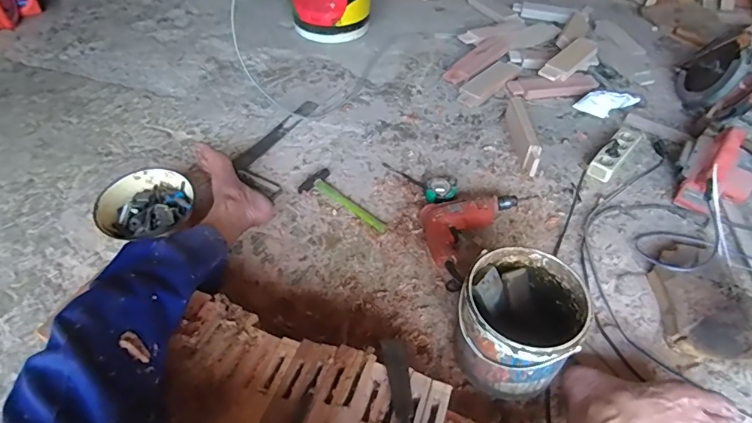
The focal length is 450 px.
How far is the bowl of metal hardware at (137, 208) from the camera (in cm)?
92.8
